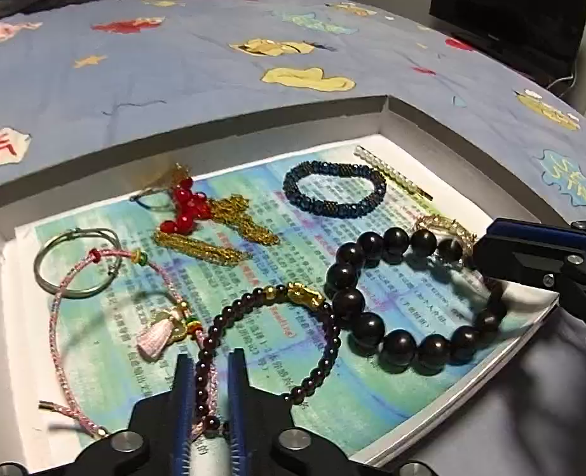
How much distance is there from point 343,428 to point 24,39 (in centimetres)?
73.3

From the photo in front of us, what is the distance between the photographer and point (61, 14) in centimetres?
65.9

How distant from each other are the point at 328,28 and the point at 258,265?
60.7cm

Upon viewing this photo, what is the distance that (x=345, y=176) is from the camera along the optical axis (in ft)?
0.83

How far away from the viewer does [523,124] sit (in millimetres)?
435

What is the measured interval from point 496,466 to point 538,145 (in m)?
0.39

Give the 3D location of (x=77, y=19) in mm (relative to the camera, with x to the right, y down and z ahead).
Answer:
(-404, -458, 613)

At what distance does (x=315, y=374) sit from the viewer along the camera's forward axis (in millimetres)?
144

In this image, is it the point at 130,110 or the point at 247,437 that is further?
the point at 130,110

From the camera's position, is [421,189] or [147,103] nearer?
[421,189]

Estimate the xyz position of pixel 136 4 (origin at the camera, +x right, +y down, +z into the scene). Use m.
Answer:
(-0.327, -0.555, 0.739)

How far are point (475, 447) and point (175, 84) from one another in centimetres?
37.2

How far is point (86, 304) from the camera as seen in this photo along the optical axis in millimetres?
153

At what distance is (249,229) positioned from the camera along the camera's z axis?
202mm

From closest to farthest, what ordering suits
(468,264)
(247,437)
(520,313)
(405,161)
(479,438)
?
(247,437) → (479,438) → (520,313) → (468,264) → (405,161)

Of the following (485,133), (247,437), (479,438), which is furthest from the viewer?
(485,133)

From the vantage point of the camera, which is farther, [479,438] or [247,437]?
[479,438]

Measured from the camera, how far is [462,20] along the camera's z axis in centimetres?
138.5

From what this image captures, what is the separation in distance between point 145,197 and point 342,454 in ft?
0.60

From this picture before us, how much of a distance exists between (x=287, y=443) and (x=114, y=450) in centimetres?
3.7

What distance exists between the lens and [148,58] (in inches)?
16.46

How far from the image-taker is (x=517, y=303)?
0.18 m

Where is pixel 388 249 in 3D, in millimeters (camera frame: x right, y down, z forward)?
(50, 5, 200)
